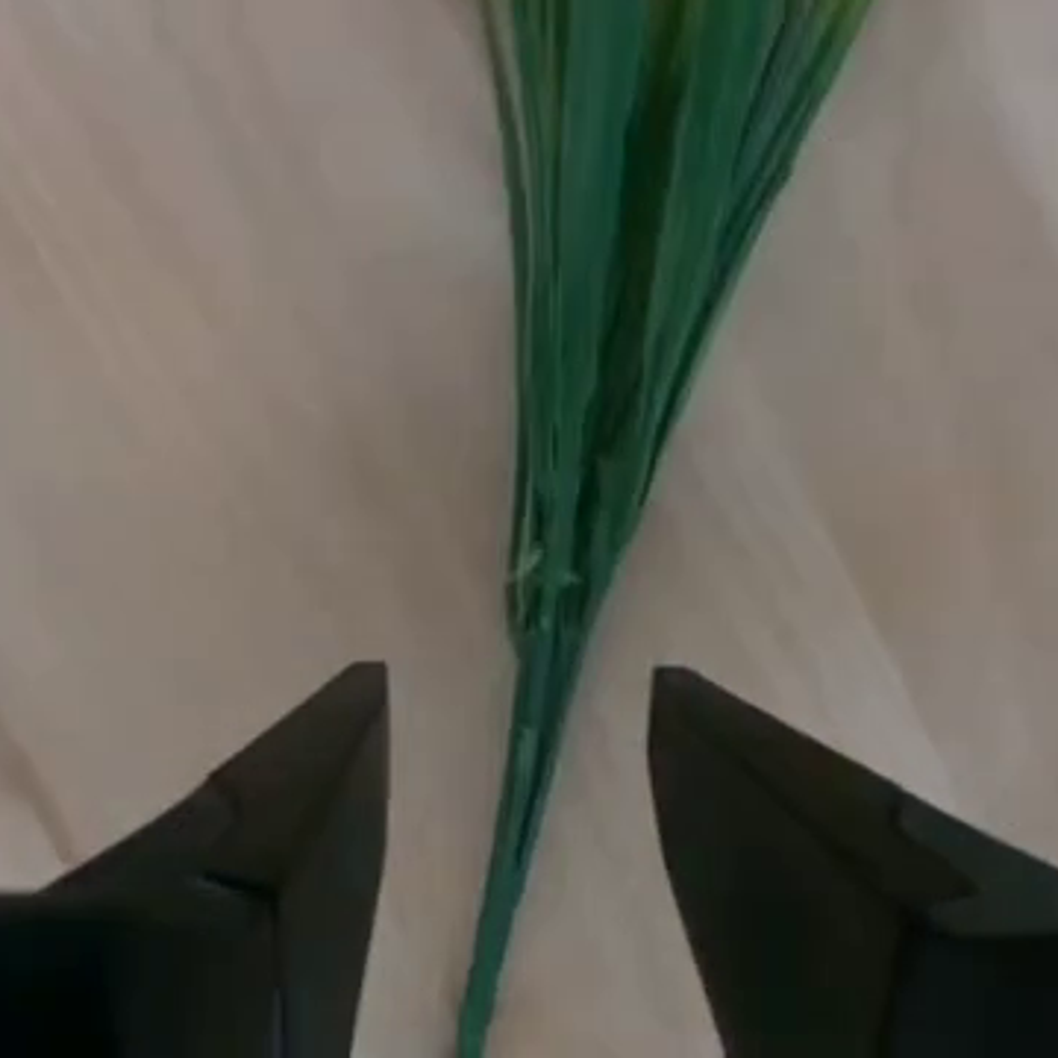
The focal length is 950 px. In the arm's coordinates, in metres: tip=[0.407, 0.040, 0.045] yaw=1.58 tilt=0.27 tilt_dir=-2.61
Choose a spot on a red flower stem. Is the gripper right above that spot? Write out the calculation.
Red flower stem: at (624, 351)
Where the gripper would land: (536, 614)
Gap right in the image ≈ 0.012 m
Gap up in the image ≈ 0.041 m
Image right, in the arm's axes = (cos(yaw), sin(yaw)) = (cos(1.58), sin(1.58)) = (-0.009, 1.000)
Image up, in the arm's axes = (-sin(yaw), cos(yaw)) = (-1.000, -0.009)
Move = gap right × image right + gap up × image up = 0.012 × (-0.009, 1.000) + 0.041 × (-1.000, -0.009) = (-0.041, 0.012) m
Target = tip + move = (0.407, 0.040) + (-0.041, 0.012) = (0.366, 0.052) m
Length of the move = √((-0.041)² + 0.012²) = 0.043 m
Lined up (within 0.02 m)? 0.043 ≥ 0.02, so no
